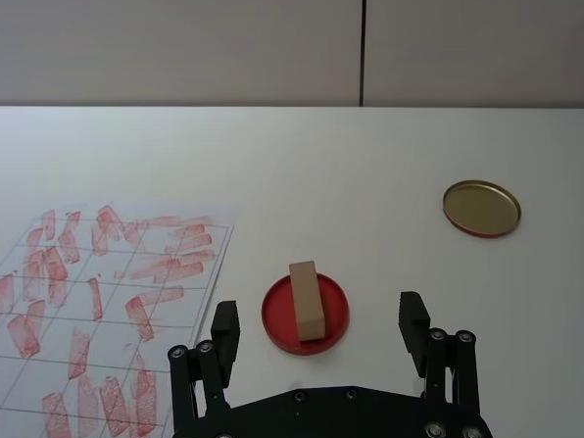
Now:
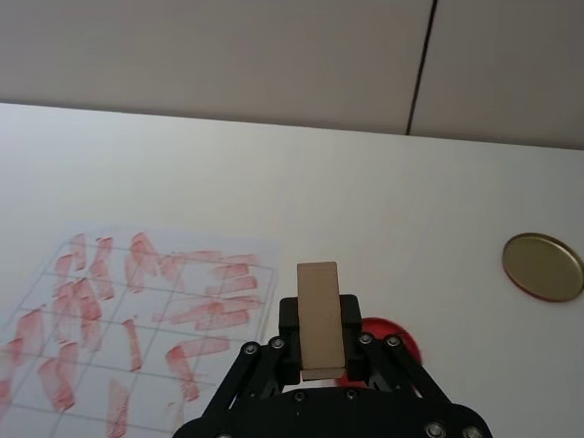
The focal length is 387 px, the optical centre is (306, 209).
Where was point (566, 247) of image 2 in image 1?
[501, 189]
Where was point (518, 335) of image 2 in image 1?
[455, 268]
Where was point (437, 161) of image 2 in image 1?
[384, 126]
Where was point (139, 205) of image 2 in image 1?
[107, 182]
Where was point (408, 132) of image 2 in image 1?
[361, 104]
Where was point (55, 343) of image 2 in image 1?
[24, 301]
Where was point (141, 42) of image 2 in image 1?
[105, 36]
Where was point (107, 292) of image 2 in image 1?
[73, 257]
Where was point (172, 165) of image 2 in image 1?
[139, 146]
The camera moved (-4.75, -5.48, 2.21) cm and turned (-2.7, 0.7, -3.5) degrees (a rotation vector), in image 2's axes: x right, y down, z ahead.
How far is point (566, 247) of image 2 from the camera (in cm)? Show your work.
Same point in image 1: (501, 189)
Lens distortion: small
Without the rotation = (501, 189) rotated by (2.7, -0.7, 3.5) degrees = (497, 183)
Shift in x = 497 - 566 = -69 px
Pixels from centre = 497 - 306 = 191 px
Depth = (focal length * move right - pixels from centre * move ahead) / shift = (387 * (-4.75) - 191 * 2.21) / (-69) = (-1838.25 - 422.11) / (-69) = -2260.36 / (-69) = 32.8 cm
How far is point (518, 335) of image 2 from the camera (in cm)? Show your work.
Same point in image 1: (455, 268)
Lens distortion: small
Without the rotation = (455, 268) rotated by (2.7, -0.7, 3.5) degrees = (445, 258)
Shift in y = 258 - 335 = -77 px
Pixels from centre = 258 - 209 = 49 px
Depth = (focal length * move down - pixels from centre * move ahead) / shift = (387 * (-5.48) - 49 * 2.21) / (-77) = (-2120.76 - 108.29) / (-77) = -2229.05 / (-77) = 28.9 cm
